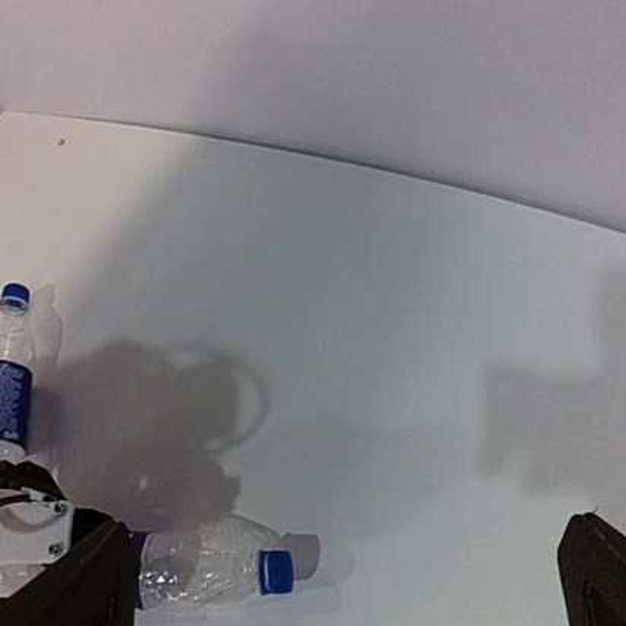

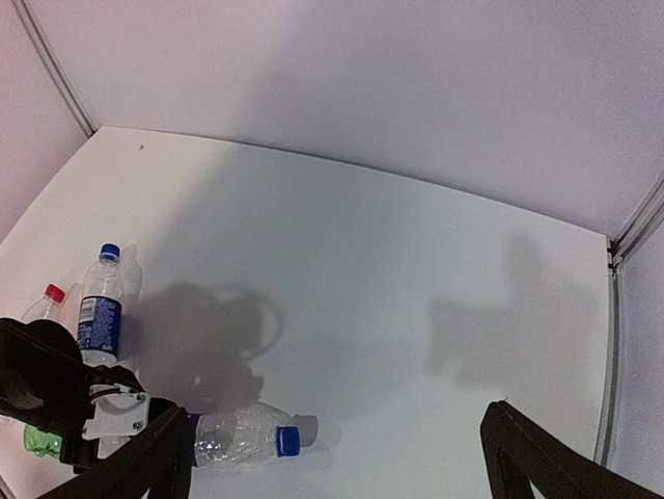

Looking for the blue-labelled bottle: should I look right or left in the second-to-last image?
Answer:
Left.
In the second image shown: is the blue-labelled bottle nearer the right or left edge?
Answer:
Left.
